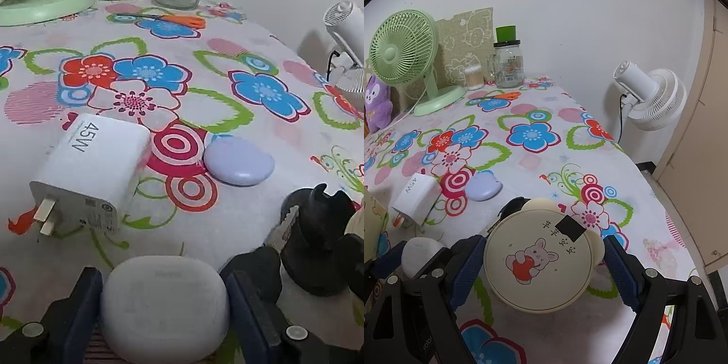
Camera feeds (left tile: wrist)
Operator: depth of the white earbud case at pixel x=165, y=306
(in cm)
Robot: About 9.9 centimetres.
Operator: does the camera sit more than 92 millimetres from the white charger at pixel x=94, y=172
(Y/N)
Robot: Y.
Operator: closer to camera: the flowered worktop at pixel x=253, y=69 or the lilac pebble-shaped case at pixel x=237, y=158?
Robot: The lilac pebble-shaped case.
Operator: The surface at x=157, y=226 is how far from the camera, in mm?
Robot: About 147 millimetres.
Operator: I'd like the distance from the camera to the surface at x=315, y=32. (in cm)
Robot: About 67.2 centimetres.
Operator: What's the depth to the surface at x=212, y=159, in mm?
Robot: About 177 millimetres.
